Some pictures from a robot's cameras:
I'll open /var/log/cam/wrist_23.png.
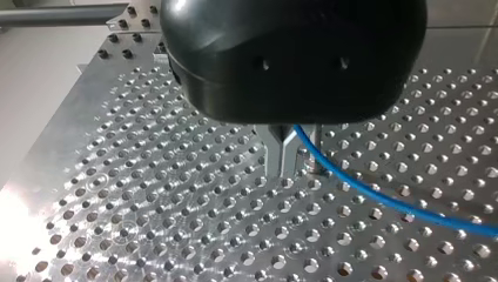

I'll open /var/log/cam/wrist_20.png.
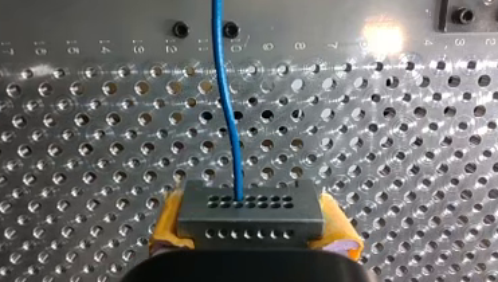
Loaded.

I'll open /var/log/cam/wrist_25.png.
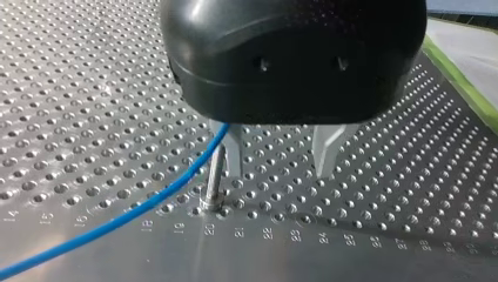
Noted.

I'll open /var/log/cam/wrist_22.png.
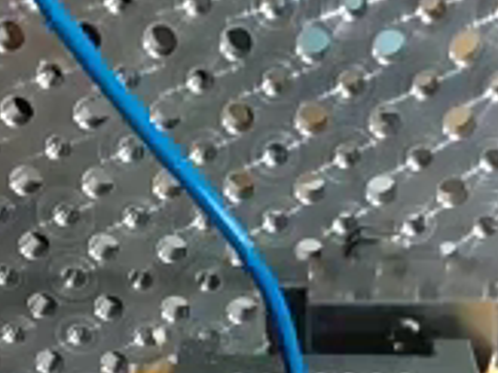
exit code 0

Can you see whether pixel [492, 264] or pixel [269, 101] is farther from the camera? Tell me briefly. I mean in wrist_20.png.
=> I'd go with pixel [492, 264].
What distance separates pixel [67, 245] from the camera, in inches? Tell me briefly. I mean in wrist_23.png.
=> That's 10.0 inches.
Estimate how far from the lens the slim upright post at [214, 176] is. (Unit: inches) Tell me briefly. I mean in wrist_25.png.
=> 9.3 inches.
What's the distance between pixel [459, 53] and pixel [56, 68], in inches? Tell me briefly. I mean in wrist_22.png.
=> About 4.3 inches.
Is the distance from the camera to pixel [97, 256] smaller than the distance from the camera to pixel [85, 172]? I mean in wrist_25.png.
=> Yes
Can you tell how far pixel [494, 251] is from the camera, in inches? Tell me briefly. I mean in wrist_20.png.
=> Around 11.9 inches.
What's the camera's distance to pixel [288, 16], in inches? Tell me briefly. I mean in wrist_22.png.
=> Its depth is about 9.6 inches.
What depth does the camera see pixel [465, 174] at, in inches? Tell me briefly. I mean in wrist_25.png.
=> That's 13.6 inches.
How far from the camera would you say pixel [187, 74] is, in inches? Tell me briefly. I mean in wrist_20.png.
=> Looks like 10.1 inches.
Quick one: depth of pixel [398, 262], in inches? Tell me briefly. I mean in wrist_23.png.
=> Approximately 8.6 inches.
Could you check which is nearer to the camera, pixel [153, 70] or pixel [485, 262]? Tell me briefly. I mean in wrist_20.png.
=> It looks like pixel [153, 70] is nearer.
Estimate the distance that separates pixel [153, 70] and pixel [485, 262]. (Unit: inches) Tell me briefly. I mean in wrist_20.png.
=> About 10.9 inches apart.
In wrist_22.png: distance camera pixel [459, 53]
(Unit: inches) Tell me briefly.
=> It's 9.6 inches away.
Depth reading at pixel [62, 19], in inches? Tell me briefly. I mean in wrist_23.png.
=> About 21.5 inches from the camera.
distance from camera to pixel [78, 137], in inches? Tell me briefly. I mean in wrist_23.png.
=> Looks like 12.7 inches.
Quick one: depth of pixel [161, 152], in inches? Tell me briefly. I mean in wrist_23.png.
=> Estimated at 11.7 inches.
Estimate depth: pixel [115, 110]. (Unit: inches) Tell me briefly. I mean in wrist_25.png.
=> Around 12.4 inches.
